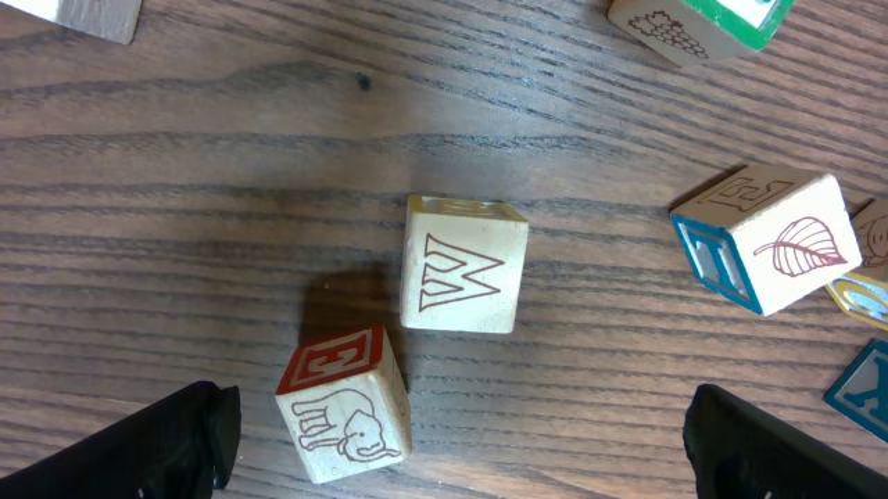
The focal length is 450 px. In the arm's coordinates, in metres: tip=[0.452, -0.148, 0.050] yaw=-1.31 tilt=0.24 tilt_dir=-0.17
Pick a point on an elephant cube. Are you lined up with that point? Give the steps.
Elephant cube: at (344, 408)
Going straight down, the gripper lands at: (426, 314)
Error right in the image: about -0.024 m
Error up in the image: about -0.014 m
Image right, in the arm's axes = (cos(yaw), sin(yaw)) = (cos(-1.31), sin(-1.31)) = (0.258, -0.966)
Image up, in the arm's axes = (-sin(yaw), cos(yaw)) = (0.966, 0.258)
Move = error right * image right + error up * image up = -0.024 * (0.258, -0.966) + (-0.014) * (0.966, 0.258) = (-0.020, 0.020) m
Goal = tip + move = (0.452, -0.148) + (-0.020, 0.020) = (0.432, -0.128) m
Distance to move = sqrt((-0.020)^2 + 0.020^2) = 0.028 m
Lined up (within 0.02 m)? 0.028 >= 0.02, so no
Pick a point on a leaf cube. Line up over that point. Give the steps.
Leaf cube: at (763, 239)
Going straight down, the gripper lands at: (426, 314)
Error right in the image: about 0.087 m
Error up in the image: about 0.032 m
Image right, in the arm's axes = (cos(yaw), sin(yaw)) = (cos(-1.31), sin(-1.31)) = (0.258, -0.966)
Image up, in the arm's axes = (-sin(yaw), cos(yaw)) = (0.966, 0.258)
Move = error right * image right + error up * image up = 0.087 * (0.258, -0.966) + 0.032 * (0.966, 0.258) = (0.053, -0.076) m
Goal = tip + move = (0.452, -0.148) + (0.053, -0.076) = (0.505, -0.224) m
Distance to move = sqrt(0.053^2 + (-0.076)^2) = 0.093 m
Lined up before moving (within 0.02 m)? 0.093 >= 0.02, so no
